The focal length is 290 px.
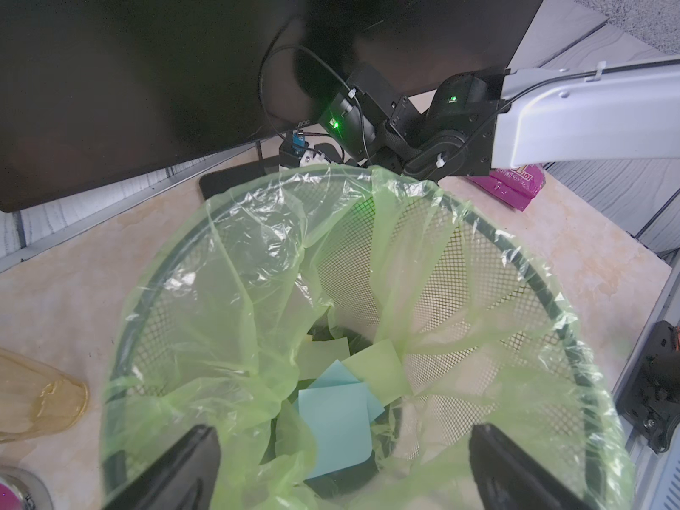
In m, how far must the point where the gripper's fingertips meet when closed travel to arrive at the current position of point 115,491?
0.086

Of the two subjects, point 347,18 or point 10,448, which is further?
point 10,448

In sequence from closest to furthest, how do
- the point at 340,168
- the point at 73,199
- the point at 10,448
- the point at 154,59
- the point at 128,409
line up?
the point at 128,409 < the point at 340,168 < the point at 154,59 < the point at 10,448 < the point at 73,199

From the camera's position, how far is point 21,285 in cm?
36.3

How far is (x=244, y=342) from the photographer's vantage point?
0.179 meters

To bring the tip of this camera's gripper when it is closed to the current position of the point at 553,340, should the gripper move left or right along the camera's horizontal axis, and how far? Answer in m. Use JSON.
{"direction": "right", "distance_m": 0.120}

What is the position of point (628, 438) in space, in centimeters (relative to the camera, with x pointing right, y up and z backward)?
(40.4, -24.2, -40.4)

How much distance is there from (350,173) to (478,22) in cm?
29.3

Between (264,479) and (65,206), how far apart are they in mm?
489

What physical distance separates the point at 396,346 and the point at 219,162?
15.95 inches

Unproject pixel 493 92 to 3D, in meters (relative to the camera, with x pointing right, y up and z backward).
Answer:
(0.122, 0.121, -0.235)

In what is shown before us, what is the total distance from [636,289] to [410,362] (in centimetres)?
51.5

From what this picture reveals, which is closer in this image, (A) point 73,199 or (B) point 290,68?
(B) point 290,68

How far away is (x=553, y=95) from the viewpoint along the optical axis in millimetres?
215

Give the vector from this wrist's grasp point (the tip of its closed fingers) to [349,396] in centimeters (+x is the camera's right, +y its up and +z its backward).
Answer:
(1.2, -8.1, -19.1)

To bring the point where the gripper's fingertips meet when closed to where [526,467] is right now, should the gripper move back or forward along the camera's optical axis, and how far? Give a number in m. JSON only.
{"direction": "back", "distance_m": 0.025}

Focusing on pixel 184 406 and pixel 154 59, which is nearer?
pixel 184 406

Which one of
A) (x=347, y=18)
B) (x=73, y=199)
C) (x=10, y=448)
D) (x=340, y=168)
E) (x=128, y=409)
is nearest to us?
(x=128, y=409)

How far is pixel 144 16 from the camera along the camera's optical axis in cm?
19.4

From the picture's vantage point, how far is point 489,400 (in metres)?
0.194

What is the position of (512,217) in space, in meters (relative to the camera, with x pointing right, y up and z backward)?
(0.326, 0.065, -0.553)

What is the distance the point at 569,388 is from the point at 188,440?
0.176 meters

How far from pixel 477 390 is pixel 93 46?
351 mm

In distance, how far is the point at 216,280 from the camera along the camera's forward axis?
0.161 meters

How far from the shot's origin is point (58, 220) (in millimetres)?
407

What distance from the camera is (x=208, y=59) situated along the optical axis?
232 millimetres

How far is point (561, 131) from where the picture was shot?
22.5 cm
